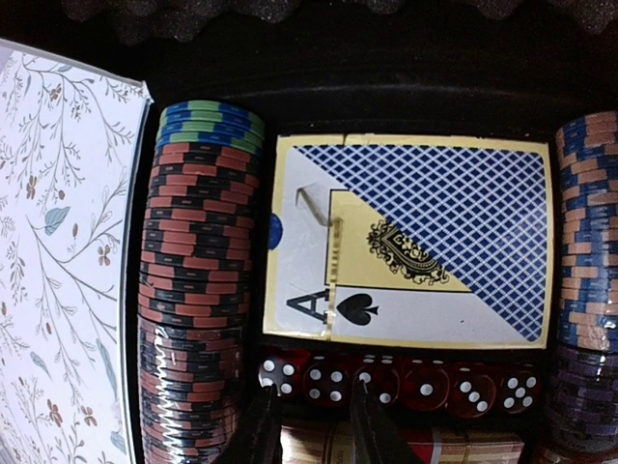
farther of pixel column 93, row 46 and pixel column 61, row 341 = pixel column 61, row 341
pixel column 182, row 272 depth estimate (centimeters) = 9.0
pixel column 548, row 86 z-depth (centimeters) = 7.2
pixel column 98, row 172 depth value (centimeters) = 16.1
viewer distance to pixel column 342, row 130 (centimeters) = 10.1
